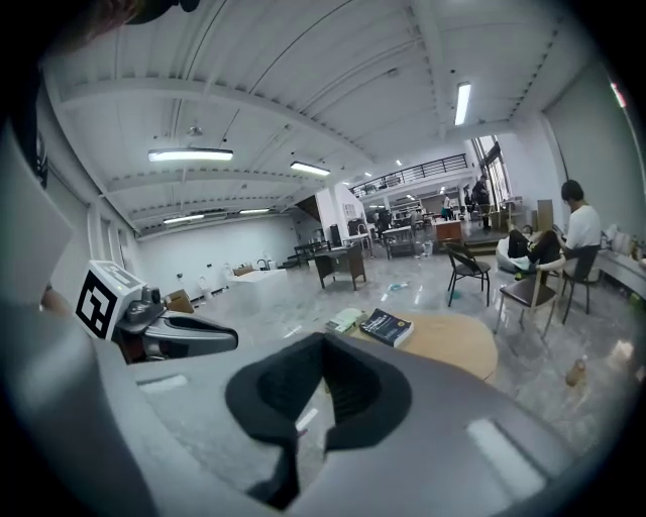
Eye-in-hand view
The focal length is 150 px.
Input: Compute the depth of the spot at (300,284) in camera coordinates. (Unit: m) Return JSON.
Output: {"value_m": 3.75}
Input: Can you tell if the spot at (442,265) is more than 4 m away from the camera? Return JSON.
Output: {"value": false}
Input: Tell which is farther away: the spot at (334,133) or the spot at (228,290). Return JSON.
Output: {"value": "spot at (228,290)"}
Input: Tell me which of the spot at (402,145) and the spot at (219,201) is more distant from the lens. Return JSON.
Output: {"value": "spot at (219,201)"}
Input: Estimate how far the spot at (300,284) lies from the spot at (219,201) in the physical scene. (Unit: m) Return JSON.
Output: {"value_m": 3.52}
